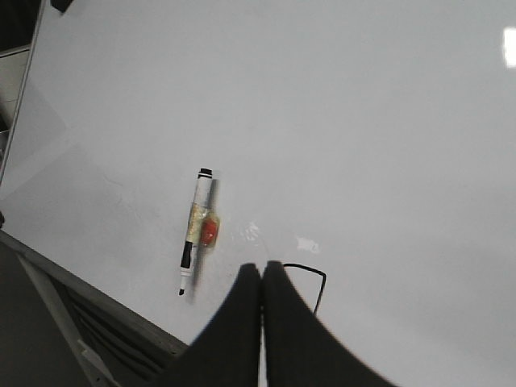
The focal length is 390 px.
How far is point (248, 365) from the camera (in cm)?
6.6
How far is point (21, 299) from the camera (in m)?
1.026
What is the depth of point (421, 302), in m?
0.291
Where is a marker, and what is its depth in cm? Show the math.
Location: (199, 205)
Opposite edges: (180, 295), (207, 169)
Size in pixels = √((207 − 180)² + (295 − 169)²) = 129 px
True size ≈ 13.6 cm
Depth = focal length × true size ÷ size in pixels = 390 × 13.6 ÷ 129 = 41.1 cm
